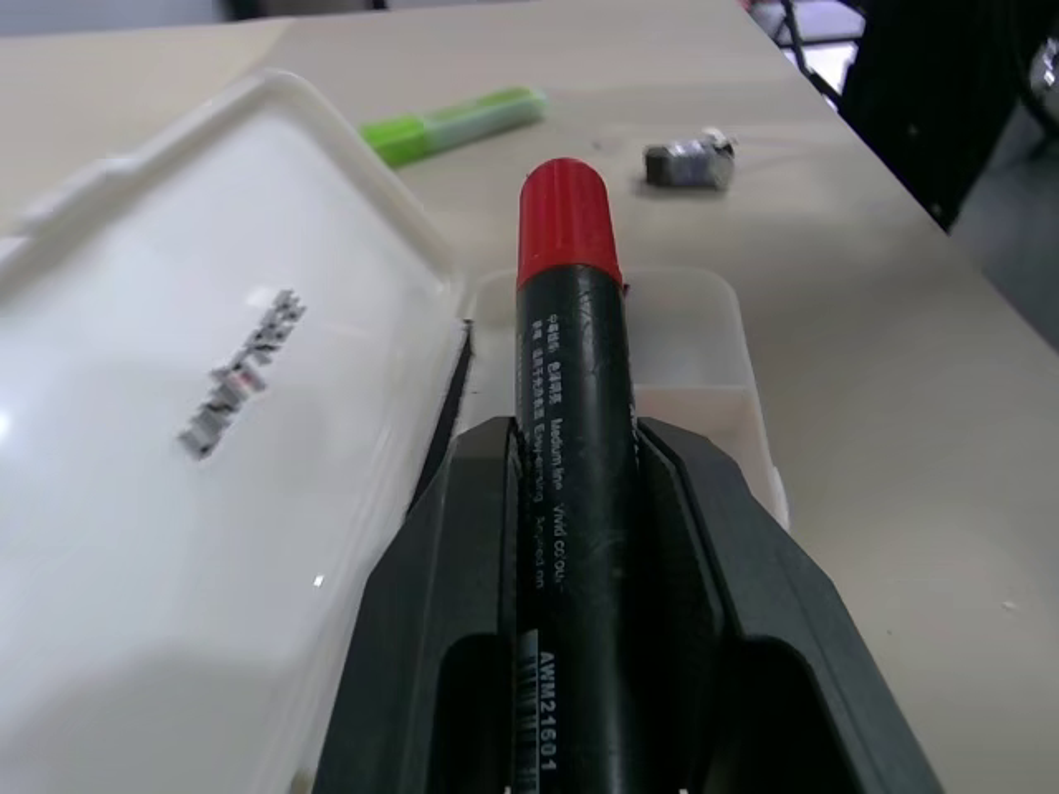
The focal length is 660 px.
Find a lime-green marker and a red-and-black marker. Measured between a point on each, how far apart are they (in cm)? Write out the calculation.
Lime-green marker: at (406, 139), depth ≈ 33.7 cm
Red-and-black marker: at (579, 731), depth ≈ 6.8 cm
Difference across the image ≈ 18.4 cm
Depth difference = 33.7 - 6.8 = 26.9 cm
Total distance = √(difference across the image² + depth difference²) = √(18.4² + 26.9²) = 32.6 cm
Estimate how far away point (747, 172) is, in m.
0.322
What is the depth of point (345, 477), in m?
0.147
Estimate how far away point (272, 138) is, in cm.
16.5
